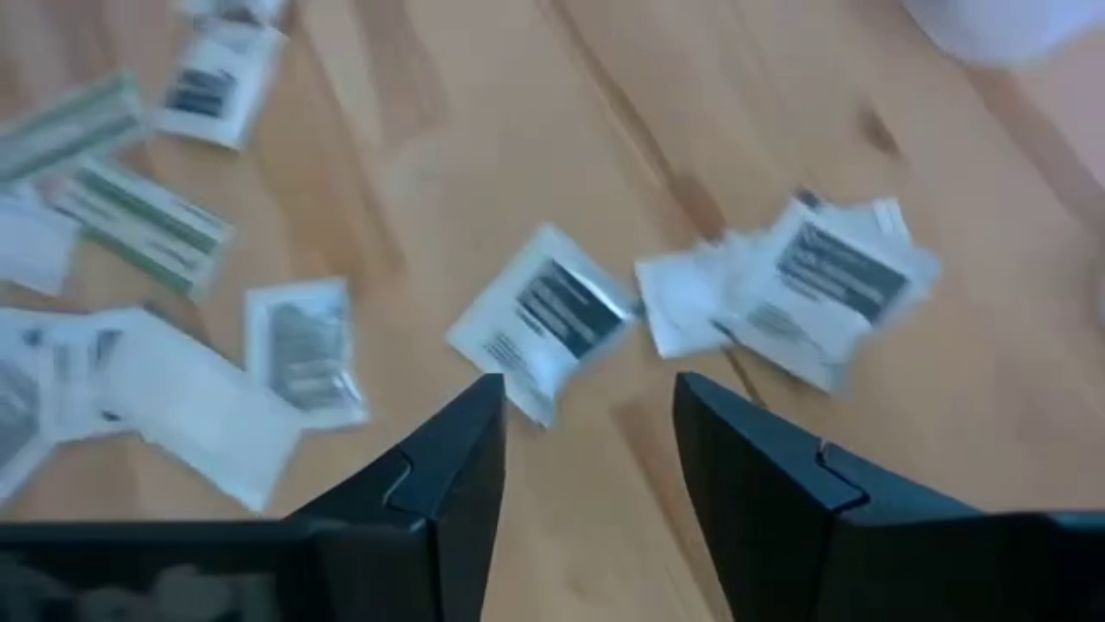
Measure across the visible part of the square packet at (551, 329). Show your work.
True size ≈ 4.5 cm
Endpoints: (494, 278), (586, 360)
Size in pixels = √((586 - 494)² + (360 - 278)²) = 123 px
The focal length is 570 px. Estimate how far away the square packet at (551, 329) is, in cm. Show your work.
Distance = focal length · true size / size in pixels = 570 · 4.5 / 123 = 20.9 cm
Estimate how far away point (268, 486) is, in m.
0.21
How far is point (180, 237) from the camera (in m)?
0.23
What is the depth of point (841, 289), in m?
0.18
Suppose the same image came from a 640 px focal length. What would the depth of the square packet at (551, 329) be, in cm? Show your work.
Distance = focal length · true size / size in pixels = 640 · 4.5 / 123 = 23.4 cm
